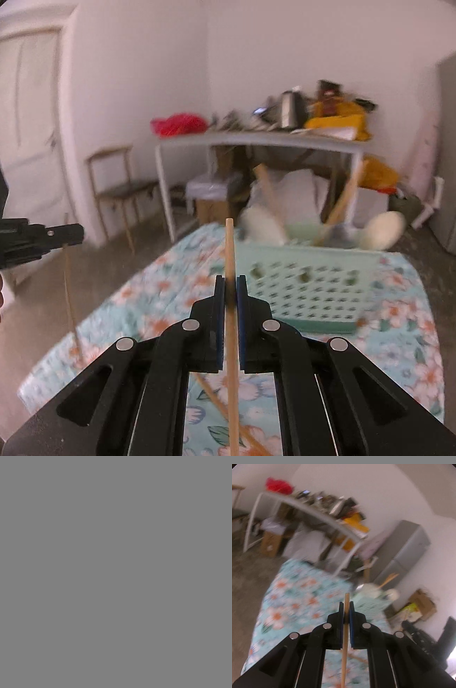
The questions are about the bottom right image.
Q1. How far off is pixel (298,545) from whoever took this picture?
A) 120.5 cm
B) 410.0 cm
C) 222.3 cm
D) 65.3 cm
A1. A

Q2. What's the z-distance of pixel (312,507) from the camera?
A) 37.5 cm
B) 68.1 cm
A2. B

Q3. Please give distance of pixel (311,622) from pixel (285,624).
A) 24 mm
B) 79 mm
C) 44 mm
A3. B

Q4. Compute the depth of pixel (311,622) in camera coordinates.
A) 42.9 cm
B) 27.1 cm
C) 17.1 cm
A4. B

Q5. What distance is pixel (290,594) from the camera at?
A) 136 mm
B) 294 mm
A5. B

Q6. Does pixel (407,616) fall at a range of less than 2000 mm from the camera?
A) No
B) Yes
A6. B

